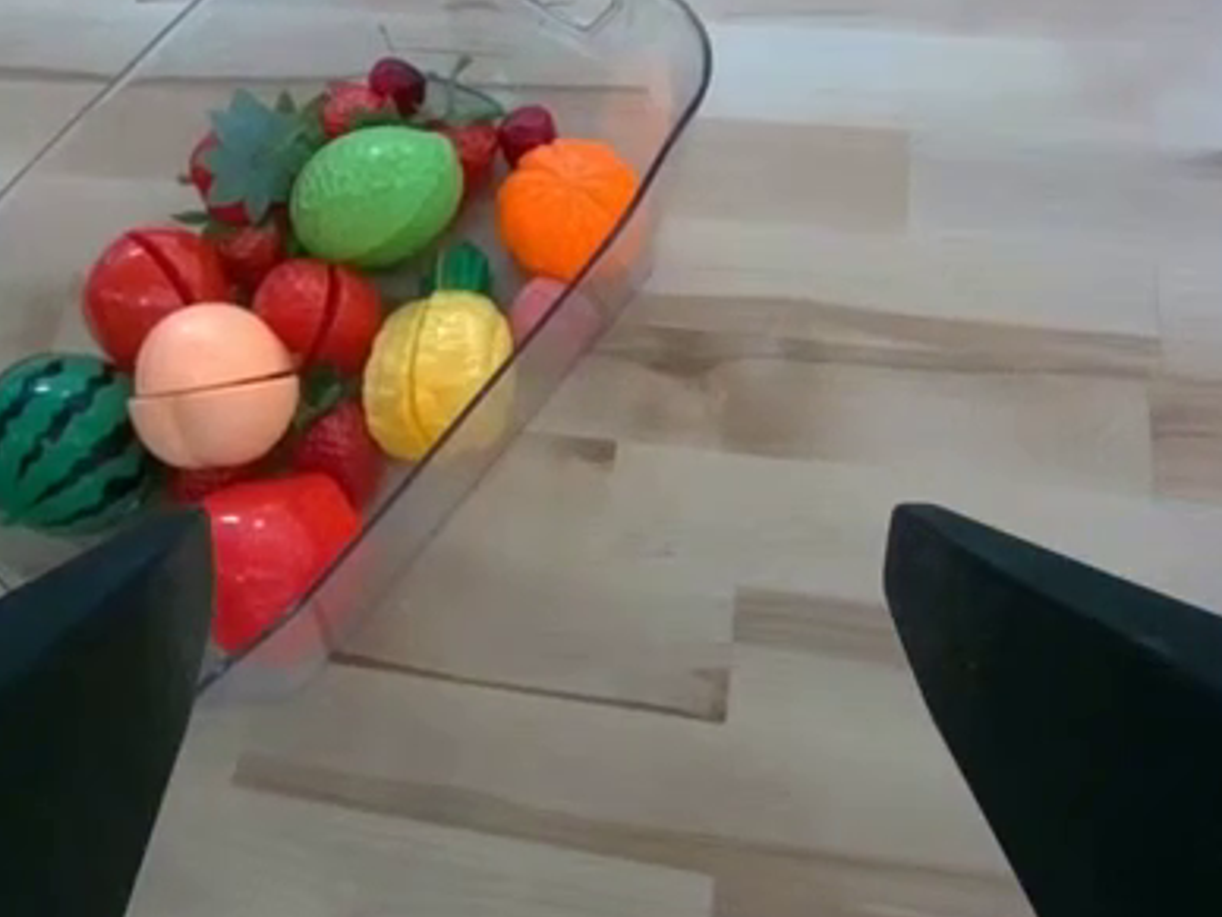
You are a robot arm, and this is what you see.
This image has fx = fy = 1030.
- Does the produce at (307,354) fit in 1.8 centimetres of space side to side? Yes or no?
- no
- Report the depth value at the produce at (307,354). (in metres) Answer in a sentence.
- The produce at (307,354) lies at roughly 0.338 metres from the camera.
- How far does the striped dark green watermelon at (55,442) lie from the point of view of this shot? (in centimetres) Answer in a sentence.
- The estimated depth of the striped dark green watermelon at (55,442) from the camera is 32.4 centimetres.
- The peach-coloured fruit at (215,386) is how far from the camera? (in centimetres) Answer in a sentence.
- The camera is separated from the peach-coloured fruit at (215,386) by 30.5 centimetres.
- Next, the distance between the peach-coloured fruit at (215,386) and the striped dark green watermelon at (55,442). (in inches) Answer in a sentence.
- A straight line from the peach-coloured fruit at (215,386) to the striped dark green watermelon at (55,442) would be 2.4 inches long.
